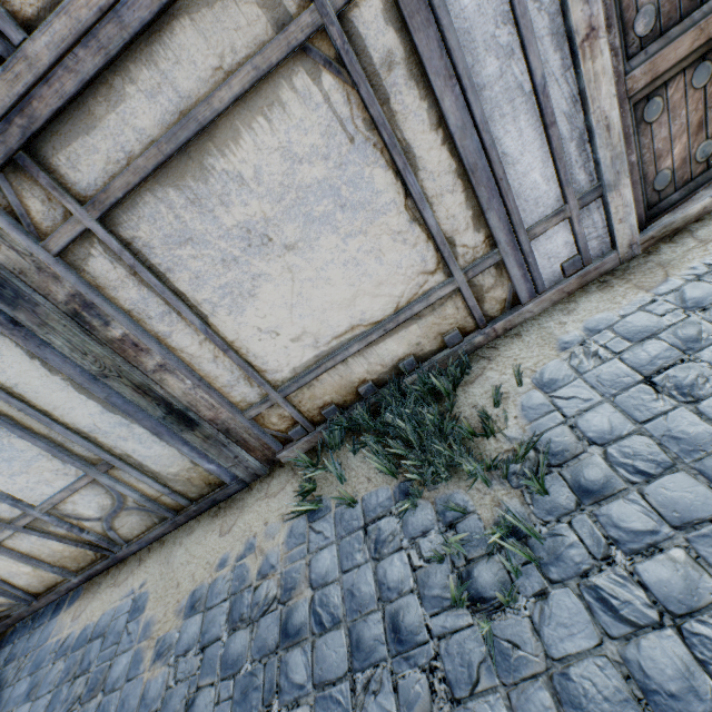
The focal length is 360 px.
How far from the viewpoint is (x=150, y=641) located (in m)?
2.85

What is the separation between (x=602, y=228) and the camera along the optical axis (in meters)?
2.71

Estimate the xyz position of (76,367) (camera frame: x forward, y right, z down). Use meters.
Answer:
(2.61, -2.05, 0.09)

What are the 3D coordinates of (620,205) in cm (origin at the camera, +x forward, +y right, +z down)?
(256, 190, -108)

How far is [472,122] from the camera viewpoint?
218 cm

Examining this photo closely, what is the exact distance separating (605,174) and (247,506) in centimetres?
391

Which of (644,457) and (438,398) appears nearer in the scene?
(644,457)

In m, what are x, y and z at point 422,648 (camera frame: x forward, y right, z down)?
(1.81, 0.34, 1.49)

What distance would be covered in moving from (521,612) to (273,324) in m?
2.29

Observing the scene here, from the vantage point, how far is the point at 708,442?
1.74 m

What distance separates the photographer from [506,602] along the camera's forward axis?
171cm

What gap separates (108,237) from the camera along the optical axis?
222cm

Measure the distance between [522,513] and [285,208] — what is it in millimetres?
2324

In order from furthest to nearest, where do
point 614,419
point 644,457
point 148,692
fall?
point 148,692 > point 614,419 > point 644,457

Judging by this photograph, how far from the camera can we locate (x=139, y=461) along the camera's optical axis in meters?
3.21

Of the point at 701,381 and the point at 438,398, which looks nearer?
the point at 701,381

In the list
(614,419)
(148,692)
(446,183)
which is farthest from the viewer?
(148,692)

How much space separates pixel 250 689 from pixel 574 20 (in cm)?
428

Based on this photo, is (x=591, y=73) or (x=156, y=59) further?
(x=591, y=73)

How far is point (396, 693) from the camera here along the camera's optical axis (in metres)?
1.74

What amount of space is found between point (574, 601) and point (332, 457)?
1787 millimetres

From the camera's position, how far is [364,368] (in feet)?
10.1

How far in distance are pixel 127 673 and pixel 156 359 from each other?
244 cm
